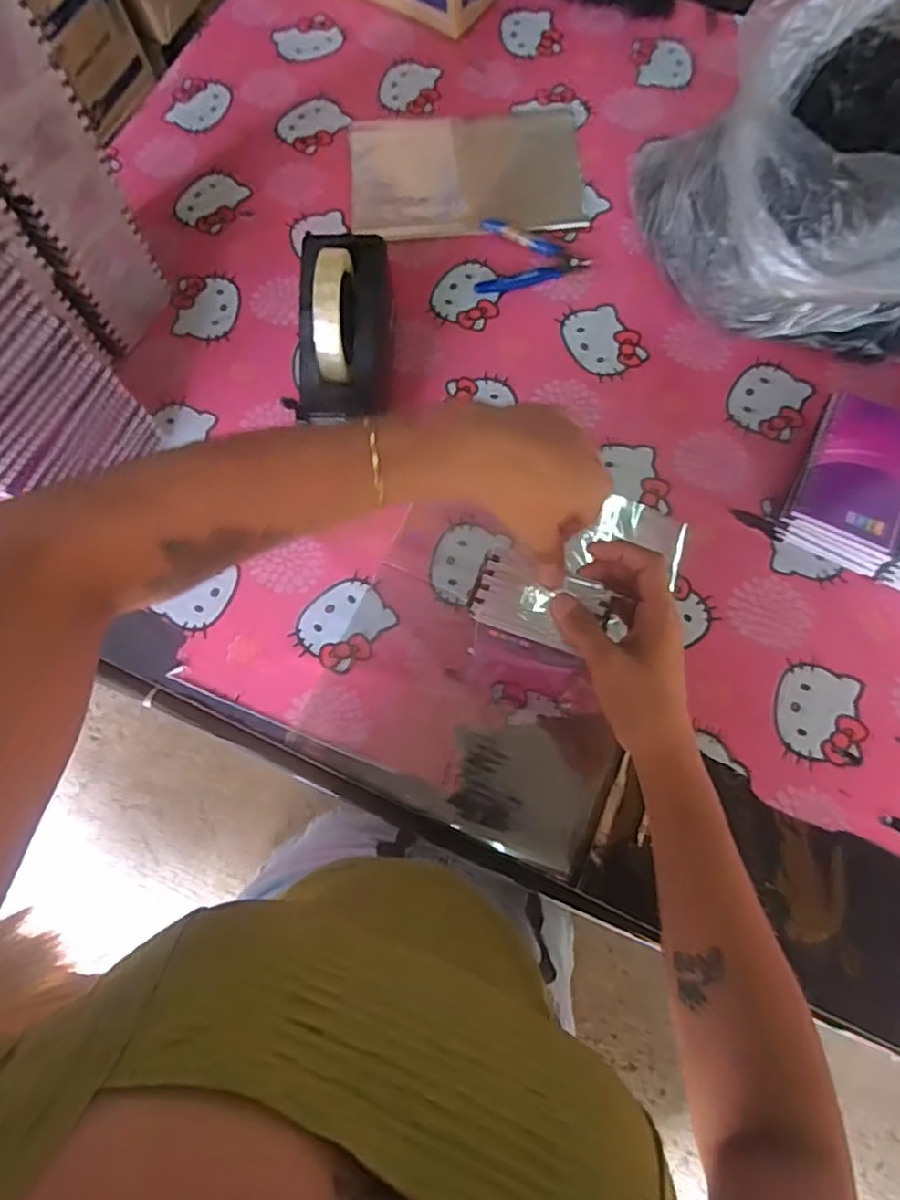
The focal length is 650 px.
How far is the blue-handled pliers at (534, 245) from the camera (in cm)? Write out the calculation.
Opposite edges: (475, 289), (590, 262)
Real size across the line of sight ≈ 12.1 cm
Size in the image = √((590 - 475)² + (289 - 262)²) = 118 px
Distance = focal length · real size / size in the image = 650 · 12.1 / 118 = 66.7 cm
